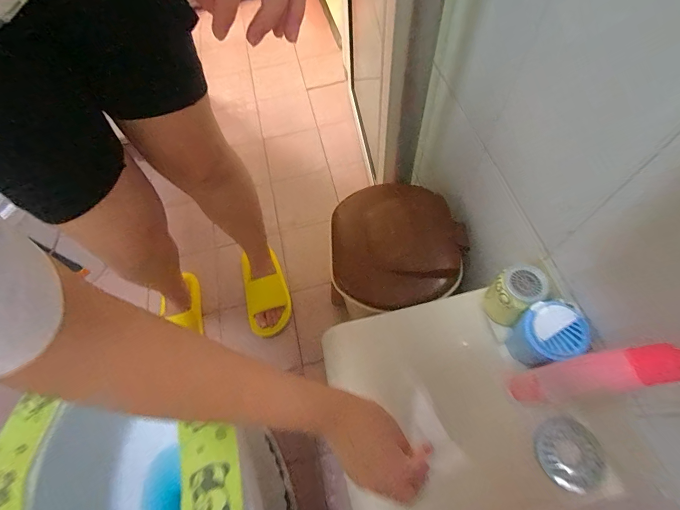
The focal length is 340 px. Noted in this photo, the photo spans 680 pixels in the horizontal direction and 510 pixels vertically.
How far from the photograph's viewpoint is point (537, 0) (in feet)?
1.274

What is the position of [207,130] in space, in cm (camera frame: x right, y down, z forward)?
(-21.7, -20.3, 54.8)

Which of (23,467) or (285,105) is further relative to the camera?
(285,105)

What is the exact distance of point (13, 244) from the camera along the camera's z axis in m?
0.184

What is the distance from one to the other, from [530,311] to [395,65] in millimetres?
436

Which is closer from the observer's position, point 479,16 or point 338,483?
point 479,16

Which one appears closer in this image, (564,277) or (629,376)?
(629,376)

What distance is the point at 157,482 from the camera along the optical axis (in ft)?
2.073

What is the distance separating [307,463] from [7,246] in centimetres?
77.9

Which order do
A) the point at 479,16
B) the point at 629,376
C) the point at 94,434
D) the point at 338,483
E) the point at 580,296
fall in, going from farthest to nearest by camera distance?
the point at 338,483, the point at 94,434, the point at 479,16, the point at 580,296, the point at 629,376

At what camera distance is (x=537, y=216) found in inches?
18.21

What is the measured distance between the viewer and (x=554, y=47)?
1.257 feet

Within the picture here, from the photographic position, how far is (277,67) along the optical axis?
4.562 feet

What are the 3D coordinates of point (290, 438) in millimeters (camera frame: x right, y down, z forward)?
(-118, 438, 799)

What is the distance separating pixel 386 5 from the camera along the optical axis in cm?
52.5

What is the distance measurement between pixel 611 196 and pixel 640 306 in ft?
0.392

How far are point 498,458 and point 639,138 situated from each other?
0.404 m

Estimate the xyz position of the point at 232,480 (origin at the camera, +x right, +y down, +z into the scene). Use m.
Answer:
(-0.133, 0.279, 0.414)

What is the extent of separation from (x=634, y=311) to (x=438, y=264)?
30.2 cm

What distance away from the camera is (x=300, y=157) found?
4.007 feet

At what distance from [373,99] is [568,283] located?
0.940m

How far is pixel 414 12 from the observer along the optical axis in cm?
46.0

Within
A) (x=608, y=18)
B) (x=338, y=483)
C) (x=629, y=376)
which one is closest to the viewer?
(x=629, y=376)
